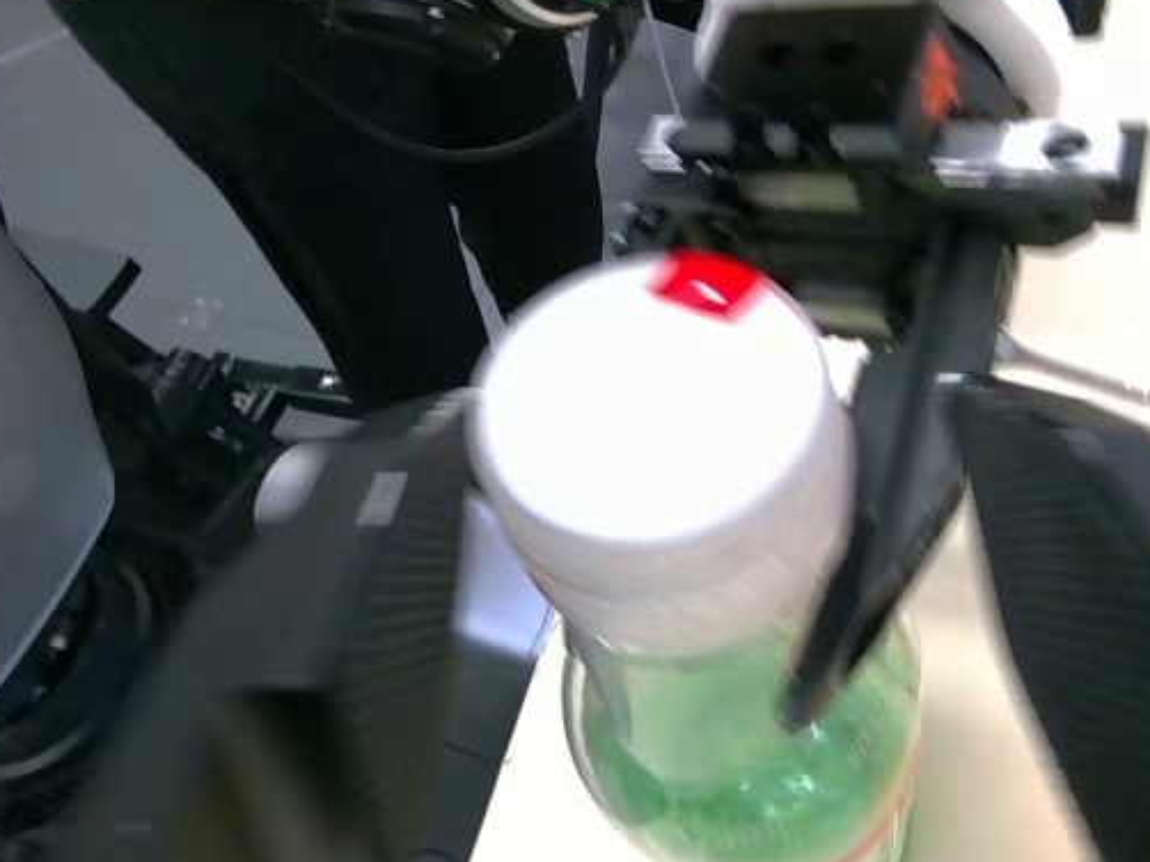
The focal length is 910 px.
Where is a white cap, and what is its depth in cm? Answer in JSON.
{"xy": [660, 432], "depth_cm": 8.6}
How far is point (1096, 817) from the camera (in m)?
0.07
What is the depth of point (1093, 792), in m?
0.07
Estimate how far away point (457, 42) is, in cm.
29.9
